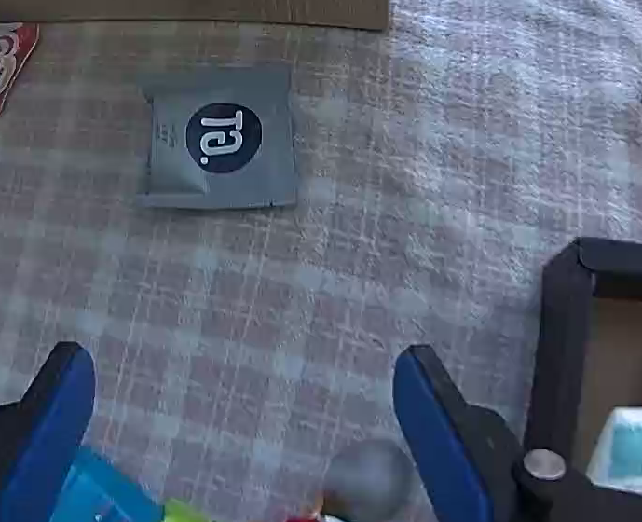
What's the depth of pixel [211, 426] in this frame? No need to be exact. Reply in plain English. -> 24 cm.
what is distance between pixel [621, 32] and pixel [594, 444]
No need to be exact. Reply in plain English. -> About 20 cm, straight-line.
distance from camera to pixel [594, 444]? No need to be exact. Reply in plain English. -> I'd say 22 cm.
